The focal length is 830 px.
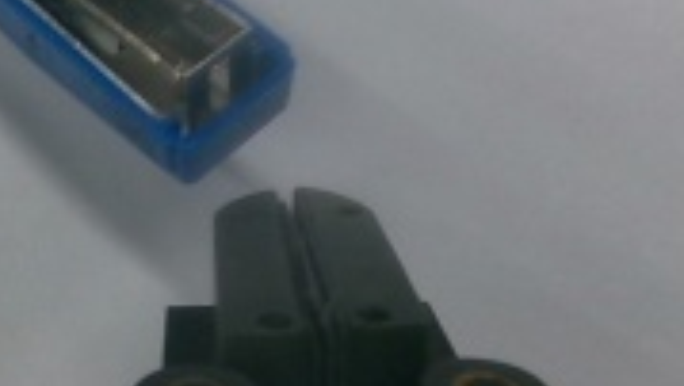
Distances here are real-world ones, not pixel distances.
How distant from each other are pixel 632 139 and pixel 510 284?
4.0 cm

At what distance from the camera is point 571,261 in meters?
0.153

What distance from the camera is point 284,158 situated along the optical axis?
15.4 cm

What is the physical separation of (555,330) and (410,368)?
0.240 ft

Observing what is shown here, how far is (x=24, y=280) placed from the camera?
136 millimetres

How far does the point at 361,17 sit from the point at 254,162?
0.134 feet

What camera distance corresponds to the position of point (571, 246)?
154 mm

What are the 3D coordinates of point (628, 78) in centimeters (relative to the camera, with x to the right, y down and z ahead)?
(5.5, -2.2, 17.3)

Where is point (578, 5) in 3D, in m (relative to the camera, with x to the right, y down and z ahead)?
(0.047, -0.038, 0.180)

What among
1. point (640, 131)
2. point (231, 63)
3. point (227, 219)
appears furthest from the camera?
point (640, 131)

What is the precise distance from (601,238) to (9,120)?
0.110 m

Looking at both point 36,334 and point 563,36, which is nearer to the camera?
point 36,334

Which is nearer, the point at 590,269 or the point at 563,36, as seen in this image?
the point at 590,269

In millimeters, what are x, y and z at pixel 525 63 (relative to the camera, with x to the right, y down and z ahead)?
(35, -26, 172)

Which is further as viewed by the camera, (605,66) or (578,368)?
(605,66)

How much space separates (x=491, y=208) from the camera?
0.155 metres

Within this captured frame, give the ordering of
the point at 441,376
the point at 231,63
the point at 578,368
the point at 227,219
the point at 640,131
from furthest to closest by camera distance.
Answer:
the point at 640,131 > the point at 578,368 > the point at 231,63 > the point at 227,219 > the point at 441,376

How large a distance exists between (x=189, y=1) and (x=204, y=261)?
1.78 inches

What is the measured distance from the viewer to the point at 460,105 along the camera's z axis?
16.5cm

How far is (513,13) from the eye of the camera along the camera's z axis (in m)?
0.177

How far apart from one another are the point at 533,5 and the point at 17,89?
10.5 centimetres

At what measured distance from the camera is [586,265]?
15.3cm

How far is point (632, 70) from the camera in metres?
0.174
